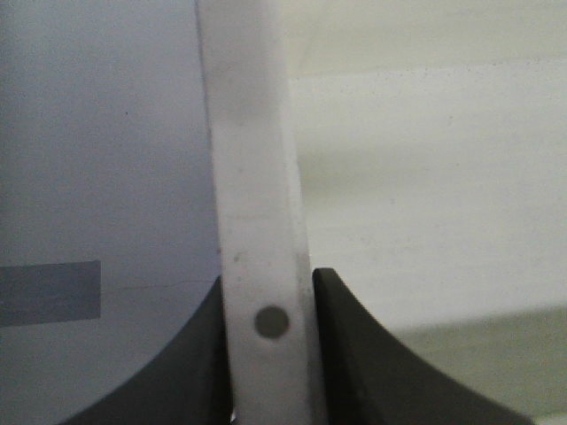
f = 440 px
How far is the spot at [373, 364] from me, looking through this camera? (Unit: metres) 0.075 m
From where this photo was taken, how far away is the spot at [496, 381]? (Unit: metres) 0.290 m
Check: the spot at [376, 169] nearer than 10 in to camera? No
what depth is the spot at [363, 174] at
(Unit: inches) 11.8 in
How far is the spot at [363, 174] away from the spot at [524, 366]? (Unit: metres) 0.168 m
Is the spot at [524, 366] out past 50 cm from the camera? No
